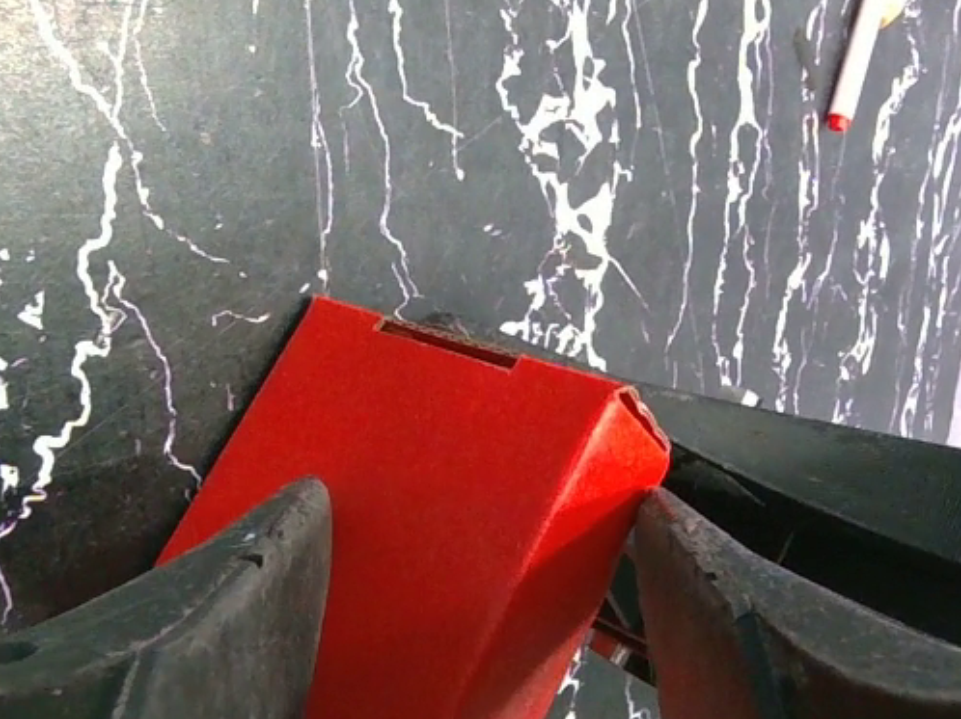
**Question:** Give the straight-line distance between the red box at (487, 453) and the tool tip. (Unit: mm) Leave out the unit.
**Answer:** 11

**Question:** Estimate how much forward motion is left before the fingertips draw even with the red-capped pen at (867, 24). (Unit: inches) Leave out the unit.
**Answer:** 11

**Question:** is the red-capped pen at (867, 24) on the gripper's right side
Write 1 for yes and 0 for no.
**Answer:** 1

